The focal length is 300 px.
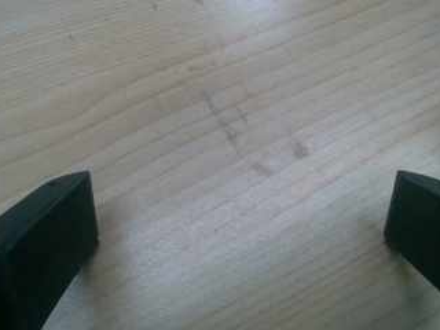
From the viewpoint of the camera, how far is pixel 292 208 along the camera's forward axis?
0.110 meters

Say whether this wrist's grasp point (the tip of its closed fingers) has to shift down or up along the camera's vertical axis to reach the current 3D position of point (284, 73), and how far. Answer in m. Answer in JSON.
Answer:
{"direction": "up", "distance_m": 0.049}

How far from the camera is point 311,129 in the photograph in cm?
12.4

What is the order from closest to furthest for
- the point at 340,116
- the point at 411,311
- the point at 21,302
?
the point at 21,302 < the point at 411,311 < the point at 340,116

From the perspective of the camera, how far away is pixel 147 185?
4.40 inches

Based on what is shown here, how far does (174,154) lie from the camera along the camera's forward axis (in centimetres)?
11.7

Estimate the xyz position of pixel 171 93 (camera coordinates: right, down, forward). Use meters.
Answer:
(-0.021, -0.031, 0.128)

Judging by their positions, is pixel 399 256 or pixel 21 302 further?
pixel 399 256

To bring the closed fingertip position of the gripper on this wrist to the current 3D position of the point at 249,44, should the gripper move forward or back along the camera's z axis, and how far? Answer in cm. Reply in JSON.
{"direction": "forward", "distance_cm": 2.7}

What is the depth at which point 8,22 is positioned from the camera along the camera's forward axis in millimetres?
141

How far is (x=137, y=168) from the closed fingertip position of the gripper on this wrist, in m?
0.038

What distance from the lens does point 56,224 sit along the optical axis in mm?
67

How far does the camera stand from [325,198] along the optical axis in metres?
0.112

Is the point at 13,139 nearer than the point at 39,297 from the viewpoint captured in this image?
No

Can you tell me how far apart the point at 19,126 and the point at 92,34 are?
55mm

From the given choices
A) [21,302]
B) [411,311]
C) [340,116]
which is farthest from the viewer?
[340,116]

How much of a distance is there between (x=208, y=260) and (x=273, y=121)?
61 millimetres

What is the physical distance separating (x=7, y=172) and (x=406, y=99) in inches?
6.57

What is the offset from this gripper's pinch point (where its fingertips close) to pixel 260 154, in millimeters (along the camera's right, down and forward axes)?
(10, -12, 5)

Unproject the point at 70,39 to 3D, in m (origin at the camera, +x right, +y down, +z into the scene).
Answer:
(-0.071, -0.060, 0.138)

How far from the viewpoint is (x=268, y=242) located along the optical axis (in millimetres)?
104

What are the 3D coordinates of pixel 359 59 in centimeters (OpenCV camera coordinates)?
(6.4, -4.9, 14.0)

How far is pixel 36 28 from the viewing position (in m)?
0.140

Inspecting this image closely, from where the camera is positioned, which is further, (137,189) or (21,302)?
(137,189)

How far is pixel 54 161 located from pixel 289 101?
0.325ft

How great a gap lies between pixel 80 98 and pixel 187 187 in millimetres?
62

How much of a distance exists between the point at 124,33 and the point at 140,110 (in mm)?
45
